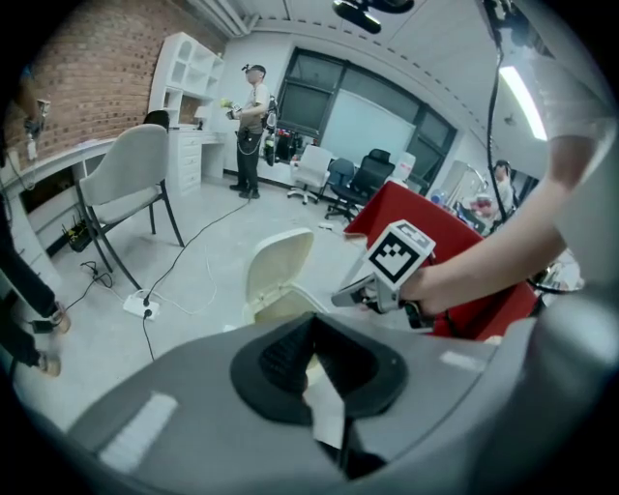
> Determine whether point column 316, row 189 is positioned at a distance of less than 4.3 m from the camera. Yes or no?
Yes
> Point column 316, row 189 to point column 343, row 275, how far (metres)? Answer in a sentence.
My estimate is 1.85 m.
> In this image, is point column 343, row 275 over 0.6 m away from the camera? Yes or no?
Yes
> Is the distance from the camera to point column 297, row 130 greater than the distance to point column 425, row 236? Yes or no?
Yes
